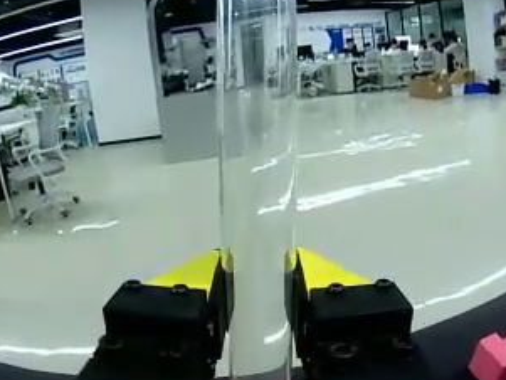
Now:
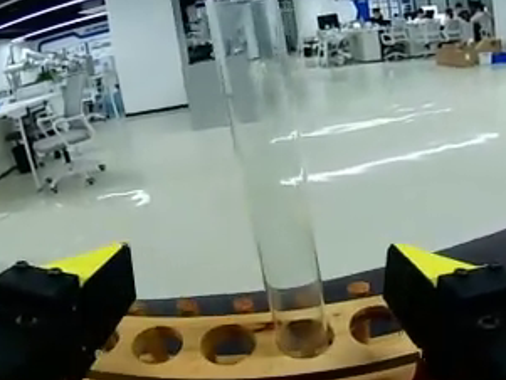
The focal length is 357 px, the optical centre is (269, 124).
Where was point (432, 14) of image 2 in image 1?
[406, 44]
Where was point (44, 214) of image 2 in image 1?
[19, 245]
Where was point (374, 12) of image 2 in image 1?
[347, 43]
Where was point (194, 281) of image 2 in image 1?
hidden
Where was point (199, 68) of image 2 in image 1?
[173, 98]
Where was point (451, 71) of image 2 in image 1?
[423, 103]
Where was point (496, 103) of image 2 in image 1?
[469, 135]
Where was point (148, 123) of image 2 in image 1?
[121, 154]
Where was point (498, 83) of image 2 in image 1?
[470, 113]
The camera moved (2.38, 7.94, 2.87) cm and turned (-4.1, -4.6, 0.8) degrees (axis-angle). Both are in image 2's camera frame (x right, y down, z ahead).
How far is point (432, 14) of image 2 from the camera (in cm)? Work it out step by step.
Same point in image 1: (406, 44)
Lens distortion: too large to triangulate
Depth ≈ 548.9 cm
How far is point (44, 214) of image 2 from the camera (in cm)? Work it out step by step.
Same point in image 1: (19, 245)
Lens distortion: too large to triangulate
Depth ≈ 214.2 cm
